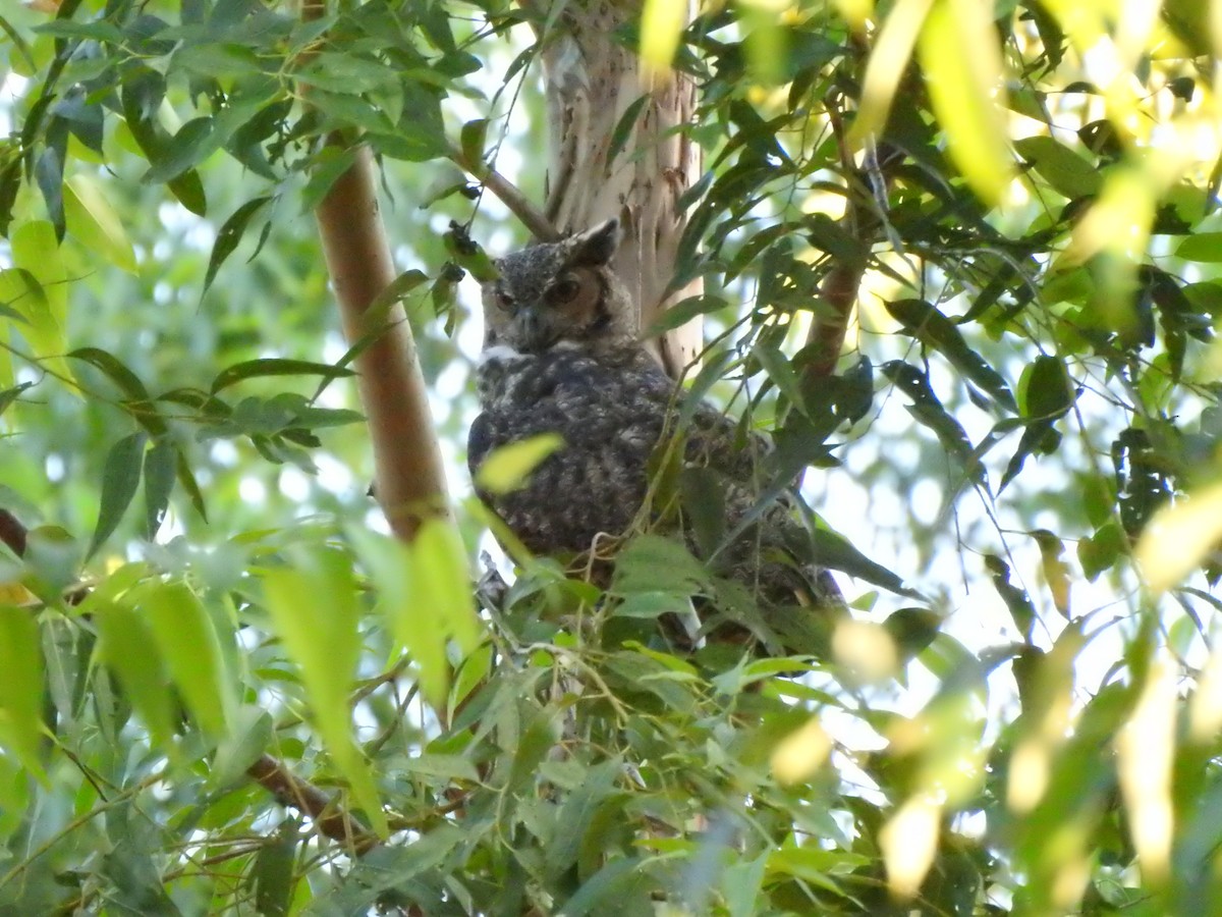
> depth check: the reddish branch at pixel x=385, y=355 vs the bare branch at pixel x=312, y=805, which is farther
The reddish branch is further.
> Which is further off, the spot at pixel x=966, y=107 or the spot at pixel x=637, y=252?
The more distant is the spot at pixel x=637, y=252.
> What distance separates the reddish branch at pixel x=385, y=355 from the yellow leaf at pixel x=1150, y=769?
Looks like 1.03 m.
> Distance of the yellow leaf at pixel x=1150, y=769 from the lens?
Roughly 1.02 m from the viewpoint.
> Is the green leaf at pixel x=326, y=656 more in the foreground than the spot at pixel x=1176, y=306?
Yes.
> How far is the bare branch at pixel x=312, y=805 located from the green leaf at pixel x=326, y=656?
About 0.57 m apart.
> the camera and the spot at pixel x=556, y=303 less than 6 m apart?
Yes.
